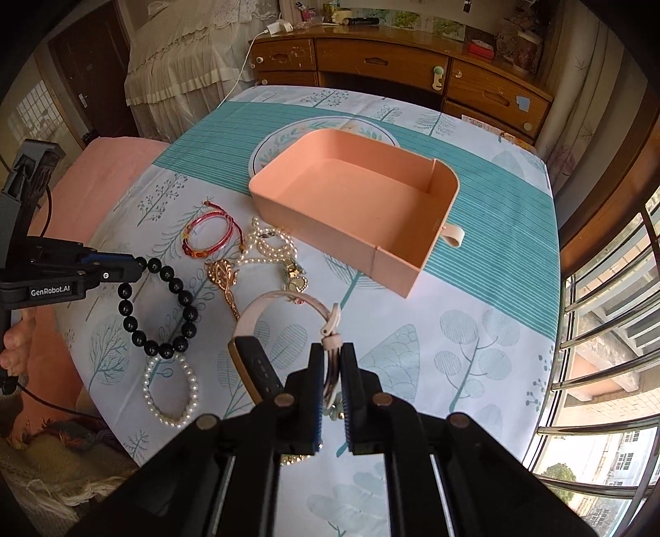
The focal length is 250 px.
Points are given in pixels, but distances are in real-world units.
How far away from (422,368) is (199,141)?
1.597 ft

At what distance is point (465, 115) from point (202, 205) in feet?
2.713

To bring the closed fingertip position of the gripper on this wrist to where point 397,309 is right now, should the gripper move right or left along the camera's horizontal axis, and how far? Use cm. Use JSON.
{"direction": "right", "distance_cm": 5.4}

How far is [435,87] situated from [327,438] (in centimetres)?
92.8

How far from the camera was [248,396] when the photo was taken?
182mm

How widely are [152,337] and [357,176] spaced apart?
0.288 m

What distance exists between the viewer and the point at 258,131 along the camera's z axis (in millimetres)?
343

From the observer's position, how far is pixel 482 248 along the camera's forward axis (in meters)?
0.224

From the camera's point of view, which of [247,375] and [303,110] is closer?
[247,375]

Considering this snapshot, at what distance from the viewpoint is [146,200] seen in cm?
30.4

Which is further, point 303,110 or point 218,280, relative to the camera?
point 303,110

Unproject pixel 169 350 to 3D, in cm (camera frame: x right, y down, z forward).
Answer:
(-14.3, 5.8, 18.6)

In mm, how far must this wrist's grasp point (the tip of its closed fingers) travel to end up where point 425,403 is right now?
99

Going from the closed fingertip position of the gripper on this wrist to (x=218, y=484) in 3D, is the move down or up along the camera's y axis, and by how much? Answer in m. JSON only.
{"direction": "down", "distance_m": 0.021}

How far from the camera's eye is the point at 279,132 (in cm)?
33.5

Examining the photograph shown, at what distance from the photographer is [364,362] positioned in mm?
188

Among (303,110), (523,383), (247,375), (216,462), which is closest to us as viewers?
(216,462)

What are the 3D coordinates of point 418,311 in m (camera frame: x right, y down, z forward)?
(0.074, 0.022, 0.202)

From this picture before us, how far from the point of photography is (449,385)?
174 mm

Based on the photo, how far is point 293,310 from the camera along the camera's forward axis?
211 mm

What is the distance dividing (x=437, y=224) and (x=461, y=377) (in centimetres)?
12.9

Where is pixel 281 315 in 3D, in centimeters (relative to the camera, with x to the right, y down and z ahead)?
(-4.2, 2.6, 21.0)

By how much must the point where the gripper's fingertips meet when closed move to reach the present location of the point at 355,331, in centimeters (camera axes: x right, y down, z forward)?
(1.8, 0.1, 7.0)

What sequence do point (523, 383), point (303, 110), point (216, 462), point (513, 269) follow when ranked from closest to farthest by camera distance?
point (216, 462)
point (523, 383)
point (513, 269)
point (303, 110)

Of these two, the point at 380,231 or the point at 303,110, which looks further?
the point at 303,110

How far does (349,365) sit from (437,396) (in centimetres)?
11.6

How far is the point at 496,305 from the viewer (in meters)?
0.198
